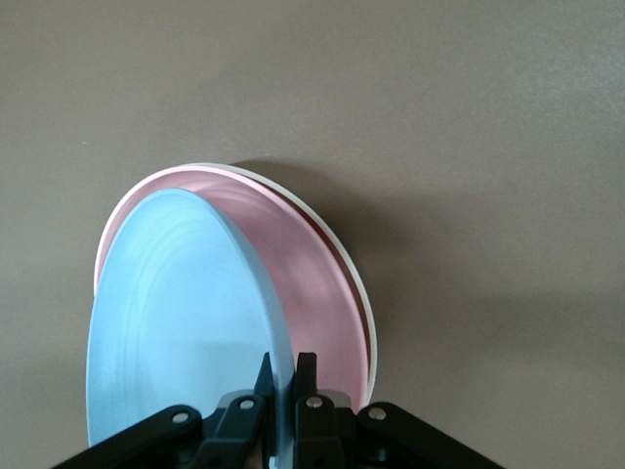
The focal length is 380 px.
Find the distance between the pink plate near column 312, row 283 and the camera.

Roughly 200 millimetres

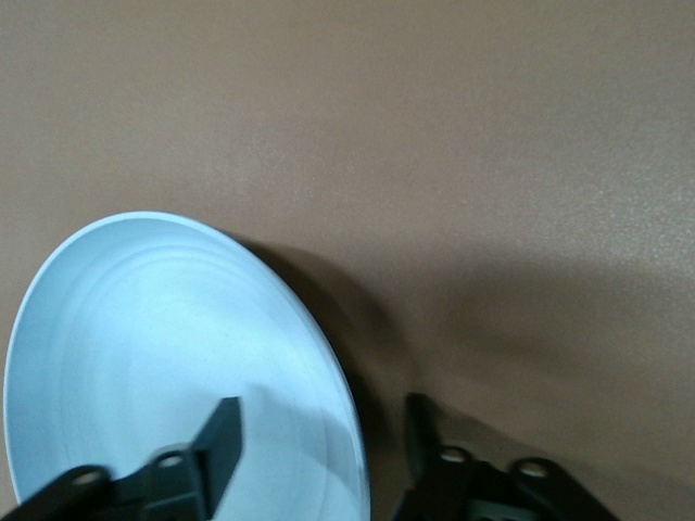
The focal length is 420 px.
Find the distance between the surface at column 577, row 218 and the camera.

Roughly 129 millimetres

